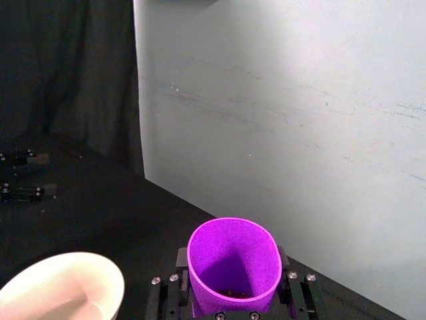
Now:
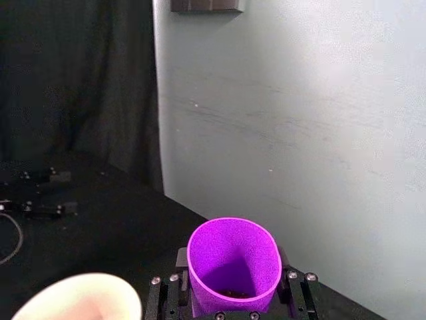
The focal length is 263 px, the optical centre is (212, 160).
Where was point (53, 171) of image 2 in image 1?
[30, 153]
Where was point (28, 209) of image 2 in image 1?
[5, 190]
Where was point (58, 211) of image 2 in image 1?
[38, 193]
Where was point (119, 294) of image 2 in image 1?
[103, 272]
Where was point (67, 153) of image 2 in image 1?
[43, 136]
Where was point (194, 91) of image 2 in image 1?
[174, 74]
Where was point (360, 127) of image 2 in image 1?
[334, 114]
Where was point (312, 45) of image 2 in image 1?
[292, 33]
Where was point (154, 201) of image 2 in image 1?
[135, 184]
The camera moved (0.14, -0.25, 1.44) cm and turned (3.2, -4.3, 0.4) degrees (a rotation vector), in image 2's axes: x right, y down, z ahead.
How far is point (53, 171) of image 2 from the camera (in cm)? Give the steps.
Match in image 1: (30, 153)
Lens distortion: small
With the camera's turn undone = (30, 153) rotated by (-3.2, 4.3, -0.4) degrees = (58, 169)
Disparity in x = 58 - 53 = 5 px, too small to triangulate
Depth: about 47.8 cm
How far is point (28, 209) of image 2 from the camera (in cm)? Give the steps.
Match in image 1: (5, 190)
Lens distortion: small
With the camera's turn undone = (5, 190) rotated by (-3.2, 4.3, -0.4) degrees = (34, 204)
Disparity in x = 34 - 28 = 6 px, too small to triangulate
Depth: about 40.7 cm
